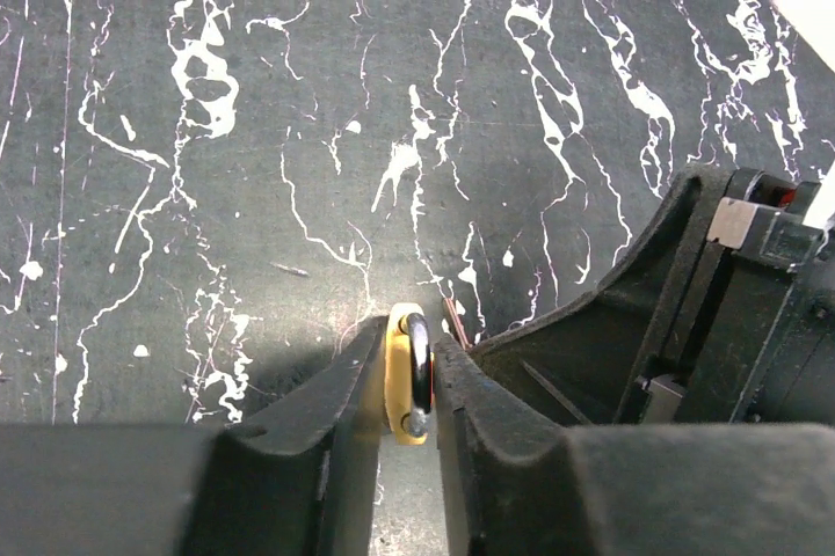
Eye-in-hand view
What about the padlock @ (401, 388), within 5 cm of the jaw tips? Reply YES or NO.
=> YES
